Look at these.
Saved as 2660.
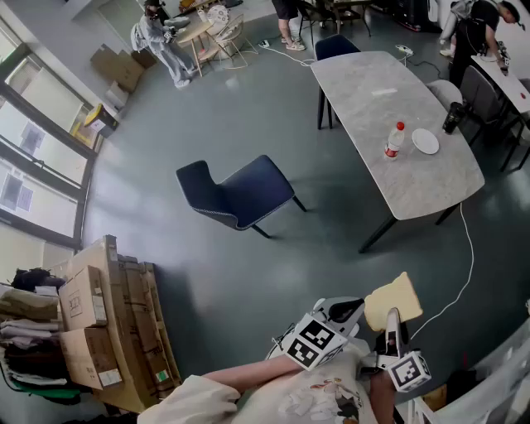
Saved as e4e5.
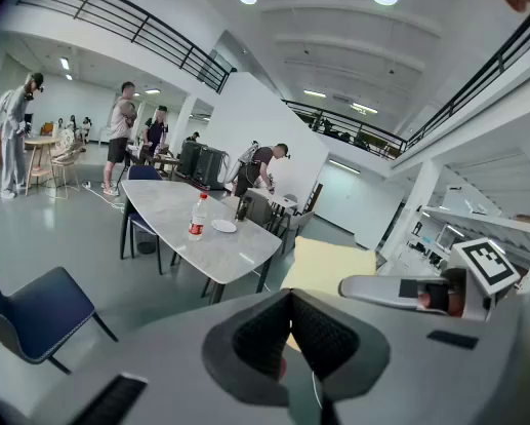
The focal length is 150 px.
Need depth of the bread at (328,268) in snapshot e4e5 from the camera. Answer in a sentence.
That's 16 cm.
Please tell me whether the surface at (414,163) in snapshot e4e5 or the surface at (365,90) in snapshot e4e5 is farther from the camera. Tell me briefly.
the surface at (365,90) in snapshot e4e5
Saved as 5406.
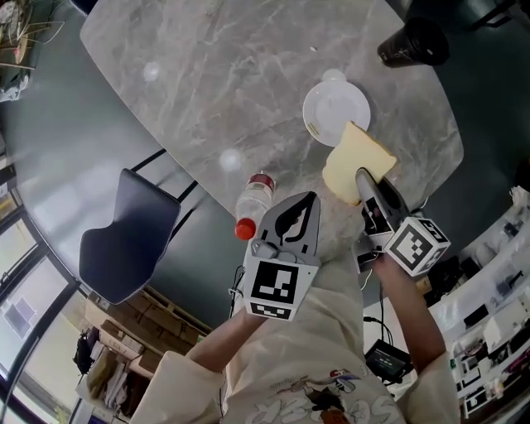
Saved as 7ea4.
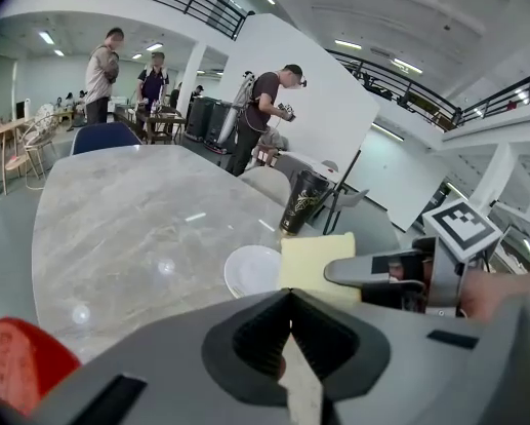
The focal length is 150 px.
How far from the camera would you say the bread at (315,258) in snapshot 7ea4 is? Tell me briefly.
Somewhere near 19 cm.
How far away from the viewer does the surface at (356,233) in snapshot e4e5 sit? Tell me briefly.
Close to 490 cm.
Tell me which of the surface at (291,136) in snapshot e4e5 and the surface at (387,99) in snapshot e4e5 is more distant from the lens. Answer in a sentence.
The surface at (387,99) in snapshot e4e5 sits farther back.
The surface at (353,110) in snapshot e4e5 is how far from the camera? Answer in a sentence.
I'd say 548 cm.
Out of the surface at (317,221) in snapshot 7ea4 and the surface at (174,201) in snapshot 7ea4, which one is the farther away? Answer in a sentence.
The surface at (317,221) in snapshot 7ea4 is the farther one.
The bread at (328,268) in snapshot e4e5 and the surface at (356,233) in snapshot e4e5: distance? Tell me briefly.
approx 573 cm
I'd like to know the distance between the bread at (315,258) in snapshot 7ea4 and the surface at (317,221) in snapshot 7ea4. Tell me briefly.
211 cm or so.
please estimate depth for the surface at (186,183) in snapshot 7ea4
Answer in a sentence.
I'd estimate 51 cm.
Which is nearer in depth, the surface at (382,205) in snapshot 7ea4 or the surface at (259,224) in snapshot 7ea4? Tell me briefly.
the surface at (259,224) in snapshot 7ea4
